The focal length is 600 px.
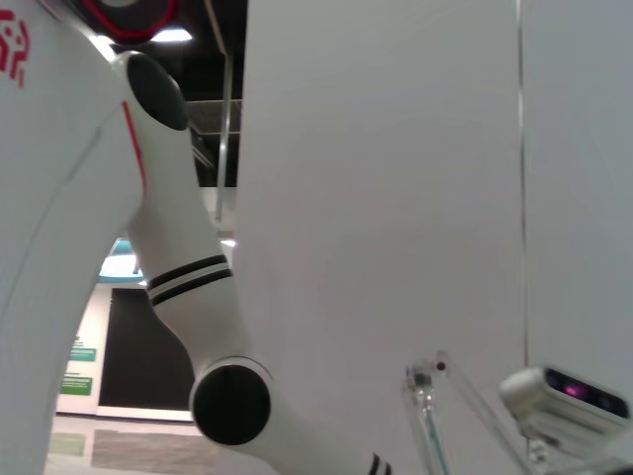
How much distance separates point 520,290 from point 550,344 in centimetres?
7.0

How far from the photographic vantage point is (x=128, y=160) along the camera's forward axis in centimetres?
39.1

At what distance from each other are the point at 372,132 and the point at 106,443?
12.797ft

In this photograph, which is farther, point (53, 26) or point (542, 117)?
point (542, 117)

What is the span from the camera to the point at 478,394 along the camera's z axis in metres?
0.678

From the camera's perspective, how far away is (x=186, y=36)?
3105 millimetres

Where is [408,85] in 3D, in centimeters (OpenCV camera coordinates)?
(11.0, -19.8, 77.2)

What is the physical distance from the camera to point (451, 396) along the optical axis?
2.279ft

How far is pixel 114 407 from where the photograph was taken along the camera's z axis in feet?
14.948

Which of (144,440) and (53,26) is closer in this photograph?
(53,26)

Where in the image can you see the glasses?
[423,381]

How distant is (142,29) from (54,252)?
5.10 inches

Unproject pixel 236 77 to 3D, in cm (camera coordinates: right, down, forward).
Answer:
(-48.7, -91.2, 338.6)

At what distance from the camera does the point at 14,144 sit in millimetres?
275

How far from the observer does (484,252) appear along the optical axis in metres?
0.719

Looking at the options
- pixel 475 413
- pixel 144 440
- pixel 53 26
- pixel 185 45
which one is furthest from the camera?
pixel 144 440

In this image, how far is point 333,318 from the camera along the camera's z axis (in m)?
0.732

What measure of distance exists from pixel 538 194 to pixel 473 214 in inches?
3.13
